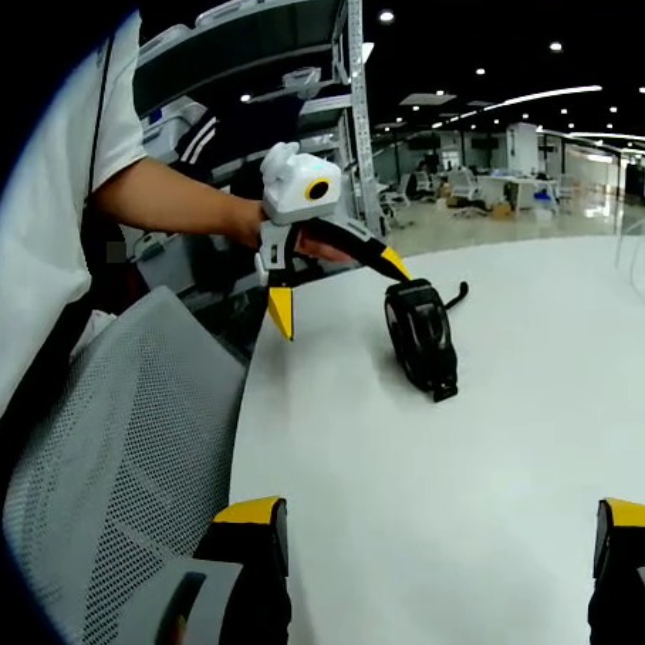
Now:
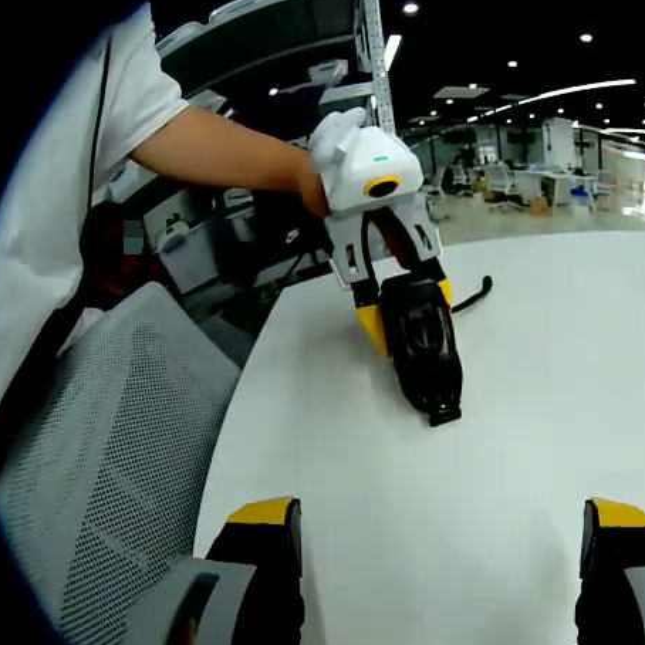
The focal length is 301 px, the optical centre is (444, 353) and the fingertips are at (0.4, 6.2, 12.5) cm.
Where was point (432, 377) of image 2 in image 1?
[433, 363]
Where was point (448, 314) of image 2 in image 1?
[444, 313]
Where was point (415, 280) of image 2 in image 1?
[415, 286]
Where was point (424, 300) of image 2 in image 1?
[426, 301]
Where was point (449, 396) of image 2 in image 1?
[447, 377]
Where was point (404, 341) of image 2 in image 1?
[411, 333]
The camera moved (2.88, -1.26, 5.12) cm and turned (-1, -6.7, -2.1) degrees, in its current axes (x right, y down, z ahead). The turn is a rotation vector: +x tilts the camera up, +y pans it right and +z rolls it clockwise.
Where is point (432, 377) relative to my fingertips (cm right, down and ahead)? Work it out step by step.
In image 1: (433, 363)
Lens distortion: small
Without the rotation = (433, 363) rotated by (1, 6.7, 2.1) degrees = (468, 358)
Parallax in x = 468 - 432 = 36 px
Pixels from centre = 468 - 444 = 24 px
Depth = (focal length × move right - pixels from centre × move ahead) / parallax = (301 × 2.88 - 24 × 5.12) / 36 = (866.88 - 122.88) / 36 = 744 / 36 = 20.7 cm
Right of the camera = (x - centre x) × depth / focal length = (432 - 444) × 20.7 / 301 = -0.8 cm
Down from the camera = (y - centre y) × depth / focal length = (377 - 353) × 20.7 / 301 = 1.7 cm
Offset = (right, down, depth) - fingertips = (-0.8, 1.7, 20.7) - (0.4, 6.2, 12.5) = (-1.2, -4.5, 8.2) cm
Between the fingers? no
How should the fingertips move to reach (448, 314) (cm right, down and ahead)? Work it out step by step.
In image 1: (444, 313)
Lens distortion: small
Without the rotation = (444, 313) rotated by (1, 6.7, 2.1) degrees = (481, 308)
Parallax in x = 481 - 448 = 33 px
Pixels from centre = 481 - 444 = 37 px
Depth = (focal length × move right - pixels from centre × move ahead) / parallax = (301 × 2.88 - 37 × 5.12) / 33 = (866.88 - 189.44) / 33 = 677.44 / 33 = 20.5 cm
Right of the camera = (x - centre x) × depth / focal length = (448 - 444) × 20.5 / 301 = 0.3 cm
Down from the camera = (y - centre y) × depth / focal length = (314 - 353) × 20.5 / 301 = -2.7 cm
Offset = (right, down, depth) - fingertips = (0.3, -2.7, 20.5) - (0.4, 6.2, 12.5) = (-0.1, -8.9, 8.0) cm
Between the fingers? no
